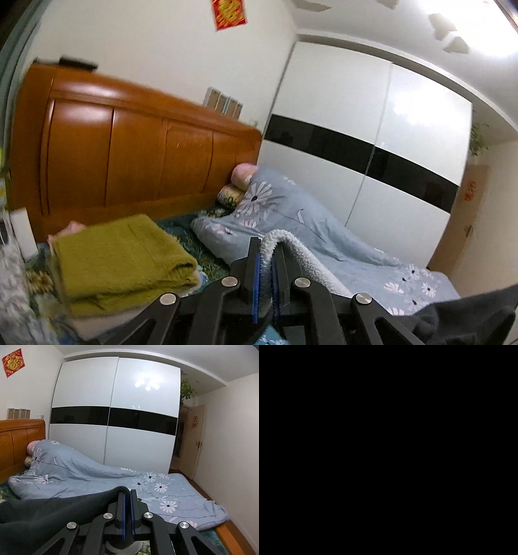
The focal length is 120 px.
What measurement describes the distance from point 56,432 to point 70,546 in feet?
6.620

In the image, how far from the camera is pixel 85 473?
1048mm

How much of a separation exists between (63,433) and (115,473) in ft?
3.777

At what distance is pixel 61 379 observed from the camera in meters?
1.501

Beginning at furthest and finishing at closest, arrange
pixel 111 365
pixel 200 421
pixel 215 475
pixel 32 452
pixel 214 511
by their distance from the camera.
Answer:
pixel 200 421
pixel 215 475
pixel 111 365
pixel 32 452
pixel 214 511

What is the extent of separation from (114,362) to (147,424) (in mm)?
1146

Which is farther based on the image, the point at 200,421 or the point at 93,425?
the point at 200,421

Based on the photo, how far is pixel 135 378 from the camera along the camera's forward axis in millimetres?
1474

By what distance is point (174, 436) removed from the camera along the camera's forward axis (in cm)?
162.6

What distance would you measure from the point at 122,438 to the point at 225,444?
5.923 feet

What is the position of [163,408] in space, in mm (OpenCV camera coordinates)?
(474, -594, 1540)

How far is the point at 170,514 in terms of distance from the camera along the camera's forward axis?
0.655m

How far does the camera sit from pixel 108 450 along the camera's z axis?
65.57 inches

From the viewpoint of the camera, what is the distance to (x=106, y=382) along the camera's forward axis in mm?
1510

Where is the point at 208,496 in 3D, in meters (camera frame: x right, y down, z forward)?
(1.583, 0.862, 1.786)

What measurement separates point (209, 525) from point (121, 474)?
0.958 m

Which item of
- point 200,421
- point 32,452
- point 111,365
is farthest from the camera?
point 200,421

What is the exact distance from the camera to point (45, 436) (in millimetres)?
1477

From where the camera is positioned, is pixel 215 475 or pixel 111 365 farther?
pixel 215 475

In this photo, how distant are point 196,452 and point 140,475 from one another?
1.802 meters

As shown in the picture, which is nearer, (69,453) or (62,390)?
(69,453)

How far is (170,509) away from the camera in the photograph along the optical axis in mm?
700

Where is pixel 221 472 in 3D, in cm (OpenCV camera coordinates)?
(165.4, 34.4, 158.4)
